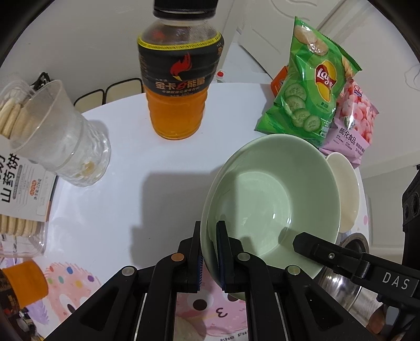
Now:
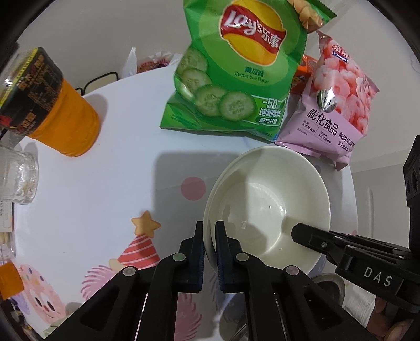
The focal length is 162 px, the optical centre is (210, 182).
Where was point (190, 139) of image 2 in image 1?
hidden
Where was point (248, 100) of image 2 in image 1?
[318, 120]
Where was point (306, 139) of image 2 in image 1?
[338, 147]
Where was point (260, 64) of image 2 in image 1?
[327, 101]
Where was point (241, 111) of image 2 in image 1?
[313, 126]
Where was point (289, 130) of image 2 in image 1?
[328, 141]
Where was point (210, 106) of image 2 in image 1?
[300, 120]
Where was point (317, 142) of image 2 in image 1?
[344, 149]
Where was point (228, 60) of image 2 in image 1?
[315, 97]
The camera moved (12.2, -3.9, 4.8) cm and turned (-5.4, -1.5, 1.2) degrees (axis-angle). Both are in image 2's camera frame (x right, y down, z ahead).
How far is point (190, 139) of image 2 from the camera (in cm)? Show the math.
In image 1: hidden, so can't triangulate
Estimated depth ≈ 16.9 cm
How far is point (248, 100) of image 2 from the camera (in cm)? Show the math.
In image 1: (318, 120)
Lens distortion: too large to triangulate
Estimated depth ≈ 11.5 cm
